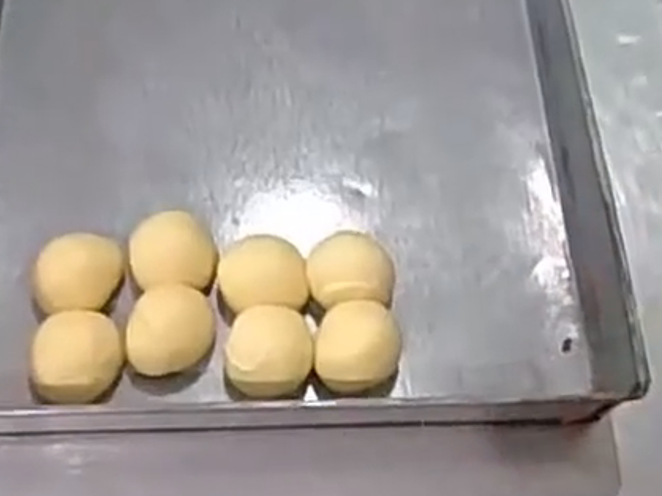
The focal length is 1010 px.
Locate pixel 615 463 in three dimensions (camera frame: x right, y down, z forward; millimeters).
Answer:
(149, 112, 552)

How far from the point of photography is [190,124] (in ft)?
2.05

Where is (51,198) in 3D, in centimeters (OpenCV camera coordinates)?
(-16.5, -2.9, 59.2)

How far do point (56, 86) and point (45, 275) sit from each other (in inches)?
5.62

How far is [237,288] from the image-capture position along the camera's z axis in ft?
1.82

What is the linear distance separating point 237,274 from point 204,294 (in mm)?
21

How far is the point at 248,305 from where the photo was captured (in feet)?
1.81

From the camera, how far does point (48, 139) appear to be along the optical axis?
607 millimetres

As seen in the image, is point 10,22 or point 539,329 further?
point 10,22

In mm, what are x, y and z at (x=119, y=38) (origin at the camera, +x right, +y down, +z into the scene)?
(-138, -136, 645)

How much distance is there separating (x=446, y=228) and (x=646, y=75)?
0.563 ft

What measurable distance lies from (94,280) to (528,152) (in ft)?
0.88

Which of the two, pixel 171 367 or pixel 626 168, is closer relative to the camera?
pixel 171 367

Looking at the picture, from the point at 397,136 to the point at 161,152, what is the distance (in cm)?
14.5

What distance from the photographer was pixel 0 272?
1.856 ft

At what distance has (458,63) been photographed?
647 mm

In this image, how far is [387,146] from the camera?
24.50 inches

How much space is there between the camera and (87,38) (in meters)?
0.64

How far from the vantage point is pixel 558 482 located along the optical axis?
54.6 centimetres

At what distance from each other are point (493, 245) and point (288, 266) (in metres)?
0.12
